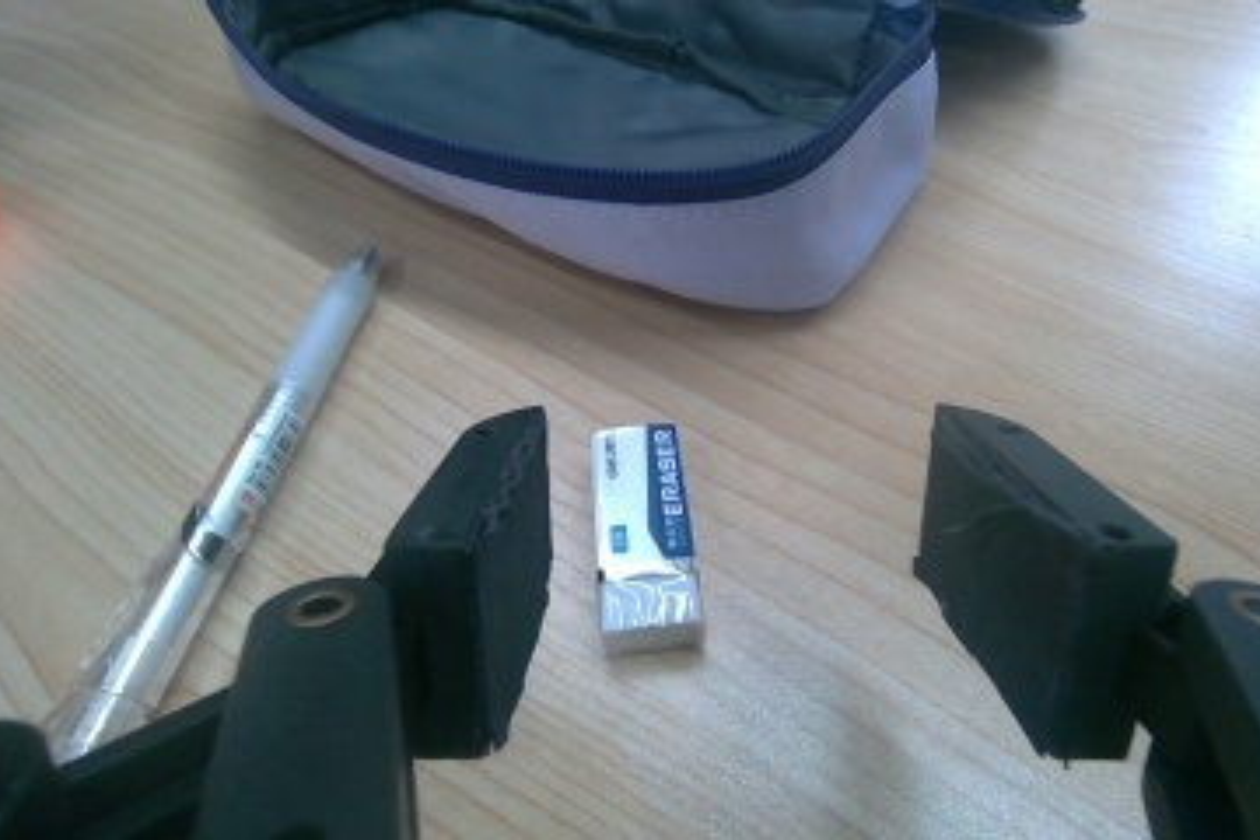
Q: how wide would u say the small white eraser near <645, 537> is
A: 0.017 m
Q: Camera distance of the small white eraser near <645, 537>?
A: 0.136 m
